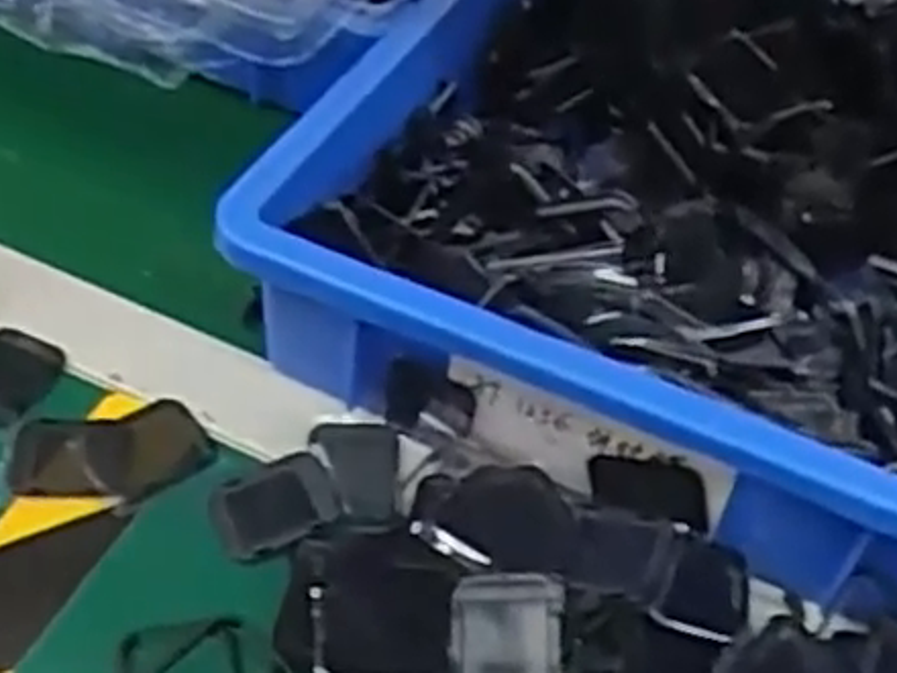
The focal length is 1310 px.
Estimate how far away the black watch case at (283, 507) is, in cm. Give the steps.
Opposite edges: (218, 533), (331, 479)
Real size ≈ 4.3 cm
Apparent size = √((331 − 218)² + (533 − 479)²) = 125 px
Distance from the camera = focal length × real size ÷ apparent size = 1310 × 4.3 ÷ 125 = 45.1 cm
